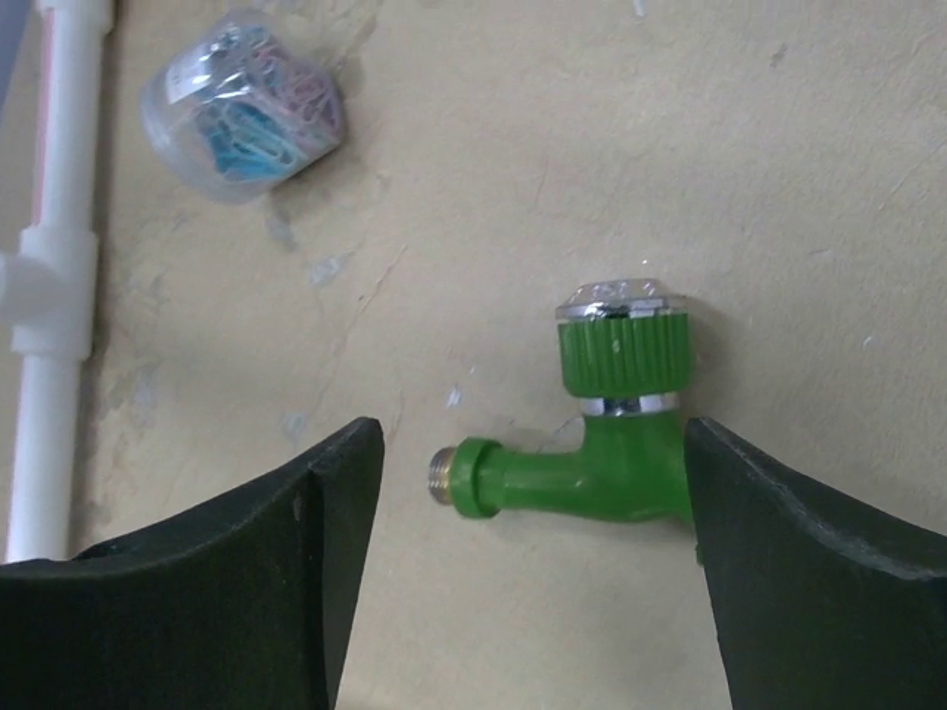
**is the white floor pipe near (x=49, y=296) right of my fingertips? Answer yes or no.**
no

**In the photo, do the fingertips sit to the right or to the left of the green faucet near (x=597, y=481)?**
left

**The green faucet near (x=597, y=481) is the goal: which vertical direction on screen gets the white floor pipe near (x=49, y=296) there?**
down

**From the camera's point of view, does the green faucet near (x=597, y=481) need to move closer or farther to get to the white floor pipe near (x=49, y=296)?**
farther

